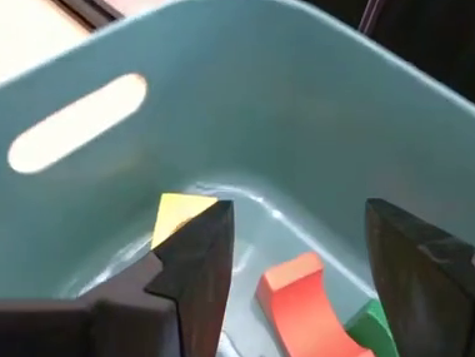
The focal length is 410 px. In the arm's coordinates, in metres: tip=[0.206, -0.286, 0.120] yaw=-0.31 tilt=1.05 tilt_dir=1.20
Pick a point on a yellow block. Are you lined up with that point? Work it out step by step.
Yellow block: pixel (183, 207)
Going straight down, the gripper lands at: (253, 339)
Error right in the picture ≈ -0.040 m
Error up in the picture ≈ 0.054 m
Picture right, in the arm's axes = (cos(yaw), sin(yaw)) = (cos(-0.31), sin(-0.31)) = (0.952, -0.305)
Picture up, in the arm's axes = (-sin(yaw), cos(yaw)) = (0.305, 0.952)
Move = error right × picture right + error up × picture up = -0.040 × (0.952, -0.305) + 0.054 × (0.305, 0.952) = (-0.022, 0.064) m
Goal = tip + move = (0.206, -0.286) + (-0.022, 0.064) = (0.184, -0.222) m
Distance to move = √((-0.022)² + 0.064²) = 0.068 m
Lined up (within 0.02 m)? 0.068 ≥ 0.02, so no
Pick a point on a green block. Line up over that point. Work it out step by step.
Green block: pixel (365, 327)
Going straight down, the gripper lands at: (253, 339)
Error right in the picture ≈ 0.052 m
Error up in the picture ≈ 0.002 m
Picture right, in the arm's axes = (cos(yaw), sin(yaw)) = (cos(-0.31), sin(-0.31)) = (0.952, -0.305)
Picture up, in the arm's axes = (-sin(yaw), cos(yaw)) = (0.305, 0.952)
Move = error right × picture right + error up × picture up = 0.052 × (0.952, -0.305) + 0.002 × (0.305, 0.952) = (0.050, -0.014) m
Goal = tip + move = (0.206, -0.286) + (0.050, -0.014) = (0.256, -0.300) m
Distance to move = √(0.050² + (-0.014)²) = 0.052 m
Lined up to begin with (within 0.02 m)? 0.052 ≥ 0.02, so no
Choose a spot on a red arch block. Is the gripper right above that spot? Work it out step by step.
Red arch block: pixel (321, 348)
Going straight down, the gripper lands at: (253, 339)
Error right in the picture ≈ 0.030 m
Error up in the picture ≈ -0.007 m
Picture right, in the arm's axes = (cos(yaw), sin(yaw)) = (cos(-0.31), sin(-0.31)) = (0.952, -0.305)
Picture up, in the arm's axes = (-sin(yaw), cos(yaw)) = (0.305, 0.952)
Move = error right × picture right + error up × picture up = 0.030 × (0.952, -0.305) + (-0.007) × (0.305, 0.952) = (0.026, -0.016) m
Goal = tip + move = (0.206, -0.286) + (0.026, -0.016) = (0.232, -0.302) m
Distance to move = √(0.026² + (-0.016)²) = 0.031 m
Lined up (within 0.02 m)? 0.031 ≥ 0.02, so no
